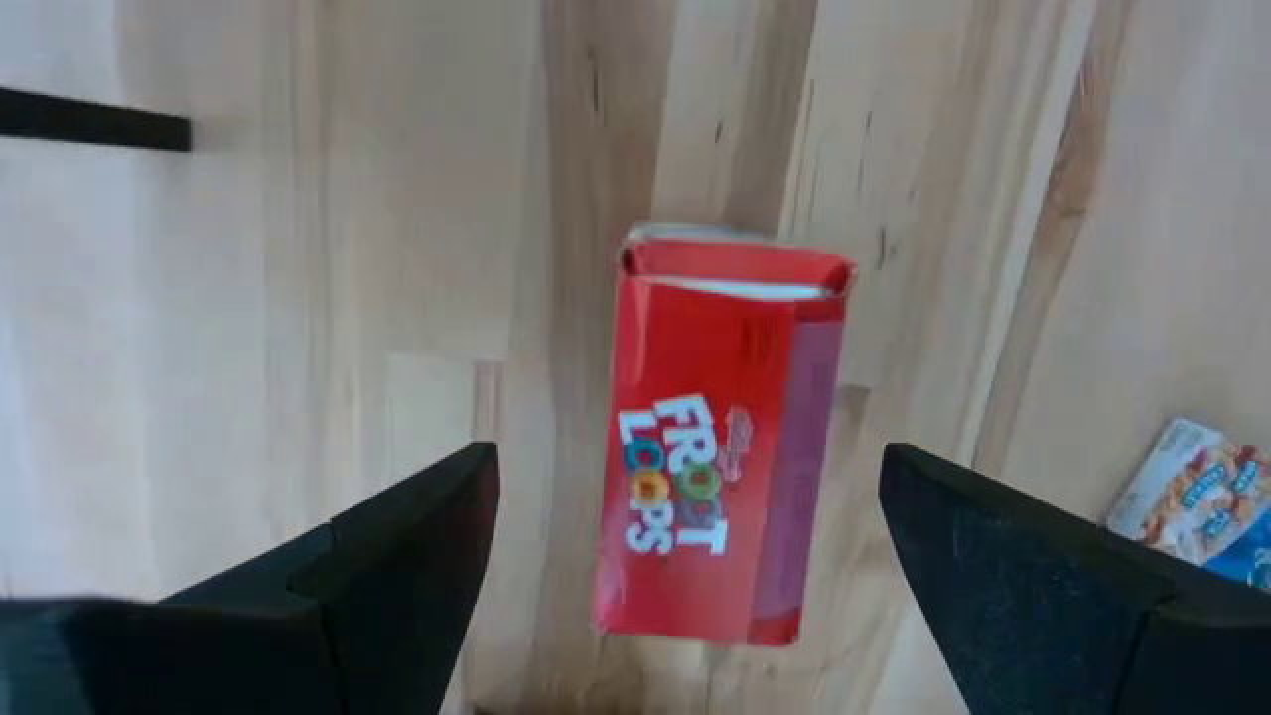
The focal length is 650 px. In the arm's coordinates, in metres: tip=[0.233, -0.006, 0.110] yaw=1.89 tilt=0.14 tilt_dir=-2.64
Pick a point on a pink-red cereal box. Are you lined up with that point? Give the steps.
Pink-red cereal box: at (717, 467)
Where the gripper would land: (698, 474)
Error right in the picture ~ 0.003 m
Error up in the picture ~ 0.003 m
Picture right, in the arm's axes = (cos(yaw), sin(yaw)) = (cos(1.89), sin(1.89)) = (-0.314, 0.949)
Picture up, in the arm's axes = (-sin(yaw), cos(yaw)) = (-0.949, -0.314)
Move = error right * picture right + error up * picture up = 0.003 * (-0.314, 0.949) + 0.003 * (-0.949, -0.314) = (-0.004, 0.002) m
New position = tip + move = (0.233, -0.006) + (-0.004, 0.002) = (0.229, -0.004) m
Length of the move = sqrt((-0.004)**2 + 0.002**2) = 0.004 m
Lined up (within 0.02 m)? 0.004 < 0.02, so yes
